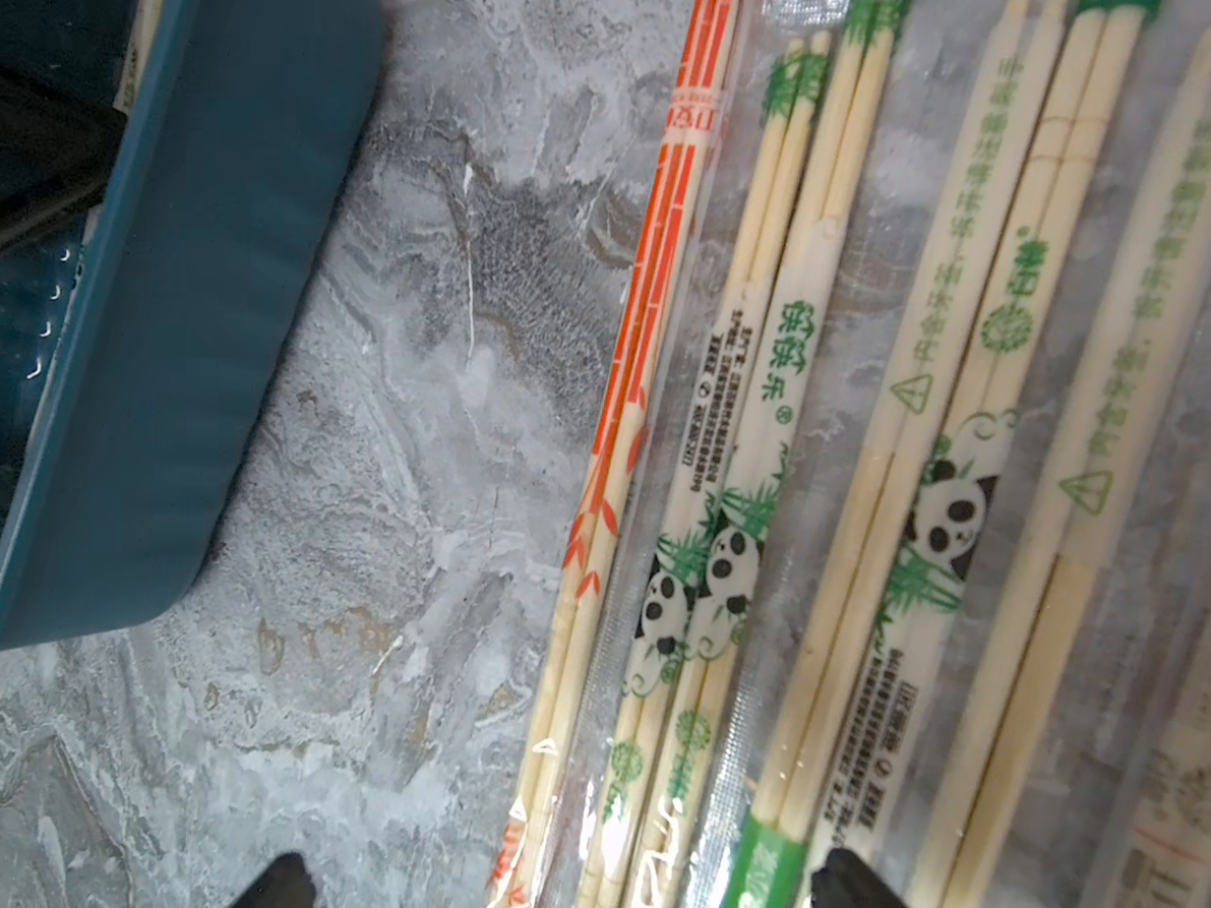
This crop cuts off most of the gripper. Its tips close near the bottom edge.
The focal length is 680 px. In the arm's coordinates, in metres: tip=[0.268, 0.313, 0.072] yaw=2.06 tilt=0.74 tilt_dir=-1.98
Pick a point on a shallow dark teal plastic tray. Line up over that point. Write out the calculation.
Shallow dark teal plastic tray: pixel (15, 556)
Where the gripper would land: (709, 784)
Offset right in the picture ≈ -0.153 m
Offset up in the picture ≈ 0.044 m
Picture right, in the arm's axes = (cos(yaw), sin(yaw)) = (cos(2.06), sin(2.06)) = (-0.470, 0.883)
Picture up, in the arm's axes = (-sin(yaw), cos(yaw)) = (-0.883, -0.470)
Move = offset right × picture right + offset up × picture up = -0.153 × (-0.470, 0.883) + 0.044 × (-0.883, -0.470) = (0.033, -0.156) m
Goal = tip + move = (0.268, 0.313) + (0.033, -0.156) = (0.301, 0.157) m
Distance to move = √(0.033² + (-0.156)²) = 0.159 m
Already lined up (within 0.02 m)? 0.159 ≥ 0.02, so no
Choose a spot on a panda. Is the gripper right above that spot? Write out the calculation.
Panda: pixel (666, 603)
Where the gripper would land: (709, 784)
Offset right in the picture ≈ -0.008 m
Offset up in the picture ≈ 0.035 m
Picture right, in the arm's axes = (cos(yaw), sin(yaw)) = (cos(2.06), sin(2.06)) = (-0.470, 0.883)
Picture up, in the arm's axes = (-sin(yaw), cos(yaw)) = (-0.883, -0.470)
Move = offset right × picture right + offset up × picture up = -0.008 × (-0.470, 0.883) + 0.035 × (-0.883, -0.470) = (-0.027, -0.024) m
Goal = tip + move = (0.268, 0.313) + (-0.027, -0.024) = (0.241, 0.289) m
Distance to move = √((-0.027)² + (-0.024)²) = 0.036 m
Lined up (within 0.02 m)? 0.036 ≥ 0.02, so no
